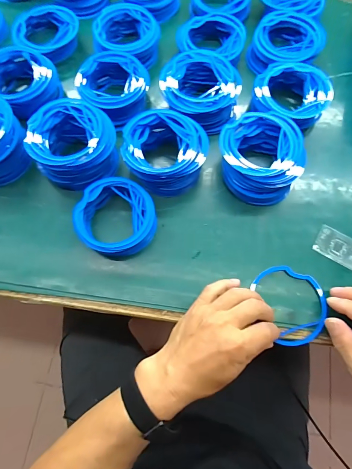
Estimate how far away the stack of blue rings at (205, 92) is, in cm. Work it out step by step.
Endpoints: (165, 65), (233, 113)
Physical span ~ 12.2 cm
Span in pixels = sqrt((233 - 165)**2 + (113 - 65)**2) = 83 px
Focal length ~ 290 px
Depth = focal length * physical span / span in pixels = 290 * 12.2 / 83 = 42.6 cm
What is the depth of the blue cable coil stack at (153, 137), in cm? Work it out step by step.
Endpoints: (120, 151), (208, 151)
Physical span ~ 12.1 cm
Span in pixels = 208 - 120 = 88 px
Depth = focal length * physical span / span in pixels = 290 * 12.1 / 88 = 39.9 cm
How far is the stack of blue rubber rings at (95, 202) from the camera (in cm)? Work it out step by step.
Endpoints: (72, 216), (156, 216)
Physical span ~ 11.0 cm
Span in pixels = 156 - 72 = 84 px
Depth = focal length * physical span / span in pixels = 290 * 11.0 / 84 = 38.0 cm
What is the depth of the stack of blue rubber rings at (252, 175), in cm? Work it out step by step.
Endpoints: (261, 112), (261, 206)
Physical span ~ 12.8 cm
Span in pixels = 206 - 112 = 94 px
Depth = focal length * physical span / span in pixels = 290 * 12.8 / 94 = 39.5 cm
